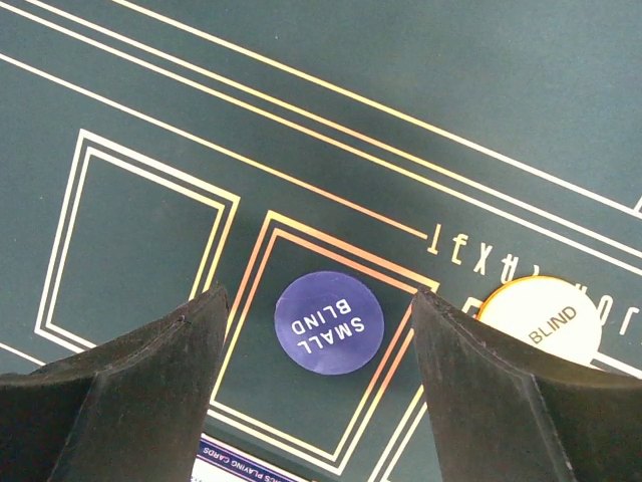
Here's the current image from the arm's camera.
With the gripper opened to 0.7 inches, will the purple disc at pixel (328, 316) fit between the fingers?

nope

